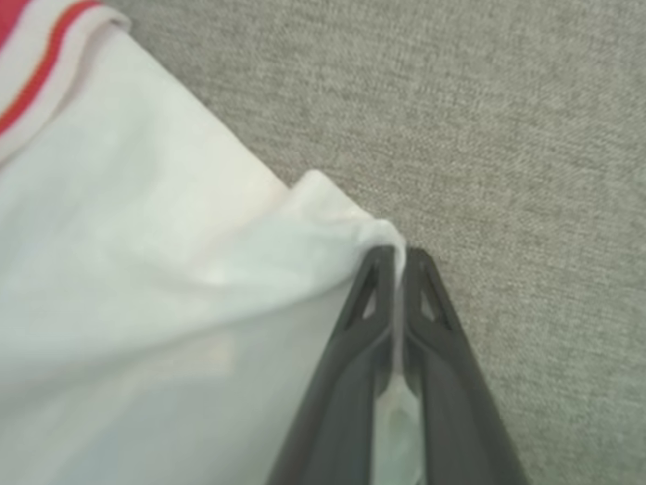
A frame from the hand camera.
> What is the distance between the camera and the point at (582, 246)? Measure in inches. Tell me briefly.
The distance between the lens and the point at (582, 246) is 3.7 inches.
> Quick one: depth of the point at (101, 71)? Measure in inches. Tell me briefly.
From where the picture was taken, the point at (101, 71) is about 3.8 inches away.
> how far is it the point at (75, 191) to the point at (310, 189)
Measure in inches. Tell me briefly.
Taking depth into account, the point at (75, 191) and the point at (310, 189) are 1.8 inches apart.
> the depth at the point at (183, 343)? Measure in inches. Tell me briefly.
The point at (183, 343) sits 3.7 inches from the camera.
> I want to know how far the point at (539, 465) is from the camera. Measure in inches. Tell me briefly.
The point at (539, 465) sits 3.7 inches from the camera.
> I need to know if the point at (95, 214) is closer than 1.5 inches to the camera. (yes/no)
no
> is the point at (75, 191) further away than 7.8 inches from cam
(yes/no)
no
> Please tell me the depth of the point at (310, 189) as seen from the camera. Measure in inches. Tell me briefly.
Along the camera's viewing axis, the point at (310, 189) is 3.7 inches out.
